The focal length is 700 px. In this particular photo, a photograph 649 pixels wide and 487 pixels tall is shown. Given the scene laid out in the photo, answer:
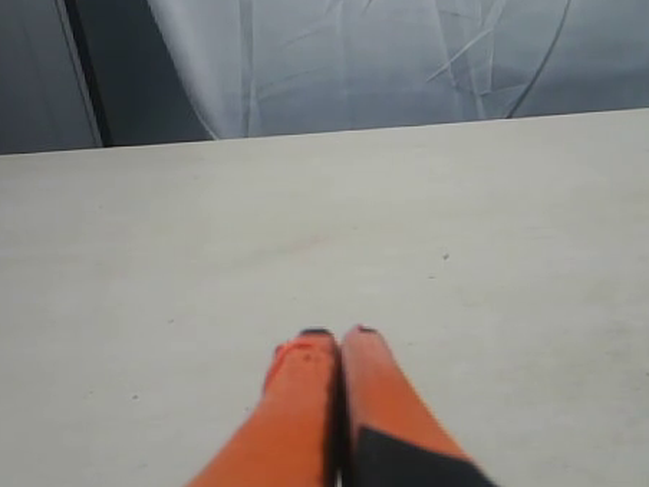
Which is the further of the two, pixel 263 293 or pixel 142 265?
pixel 142 265

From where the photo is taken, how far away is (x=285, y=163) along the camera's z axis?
64.6 centimetres

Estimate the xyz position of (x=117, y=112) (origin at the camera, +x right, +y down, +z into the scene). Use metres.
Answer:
(-0.327, -0.206, 1.108)

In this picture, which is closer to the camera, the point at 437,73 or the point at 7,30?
the point at 437,73

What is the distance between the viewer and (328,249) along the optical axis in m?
0.52

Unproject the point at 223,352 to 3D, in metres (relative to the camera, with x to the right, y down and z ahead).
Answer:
(-0.060, 0.065, 0.428)

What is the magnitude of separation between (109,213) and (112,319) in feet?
0.50

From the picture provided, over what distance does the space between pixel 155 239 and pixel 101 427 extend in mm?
191

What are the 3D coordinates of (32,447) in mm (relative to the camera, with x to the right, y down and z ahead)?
(-151, 105, 380)

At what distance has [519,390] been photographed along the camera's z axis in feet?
1.25

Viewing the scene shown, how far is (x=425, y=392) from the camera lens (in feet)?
1.26

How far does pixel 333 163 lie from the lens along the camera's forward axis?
0.64 m

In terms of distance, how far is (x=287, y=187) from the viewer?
604 mm

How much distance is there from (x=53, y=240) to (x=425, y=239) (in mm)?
290

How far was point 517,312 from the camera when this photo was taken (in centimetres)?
43.5

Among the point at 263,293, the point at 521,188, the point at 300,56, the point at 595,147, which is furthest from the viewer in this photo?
the point at 300,56

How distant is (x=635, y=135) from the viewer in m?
0.63

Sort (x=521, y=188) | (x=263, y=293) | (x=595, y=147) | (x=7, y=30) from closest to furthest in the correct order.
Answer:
(x=263, y=293) < (x=521, y=188) < (x=595, y=147) < (x=7, y=30)

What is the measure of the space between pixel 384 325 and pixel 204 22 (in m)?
0.44

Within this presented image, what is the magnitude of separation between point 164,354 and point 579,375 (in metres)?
0.24

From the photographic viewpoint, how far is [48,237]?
1.860 ft

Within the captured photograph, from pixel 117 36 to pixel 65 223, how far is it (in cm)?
54.3

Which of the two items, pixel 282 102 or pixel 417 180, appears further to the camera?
pixel 282 102
